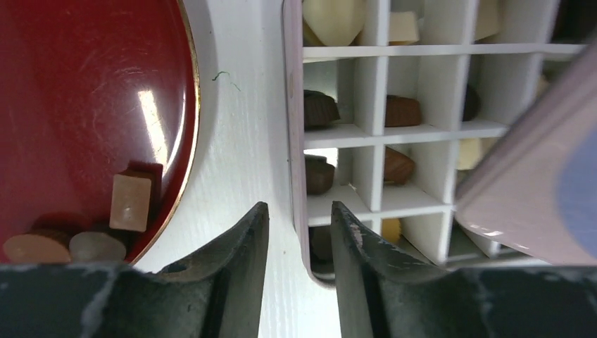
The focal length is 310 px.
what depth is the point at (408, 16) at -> It's 16.2 cm away.
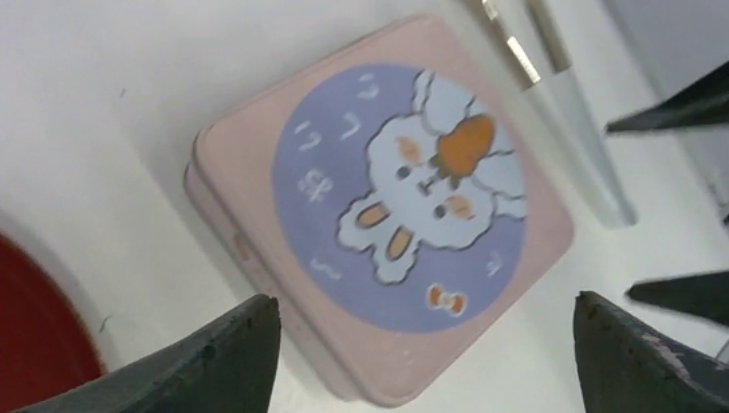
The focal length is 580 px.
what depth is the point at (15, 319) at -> It's 30.3 cm away.
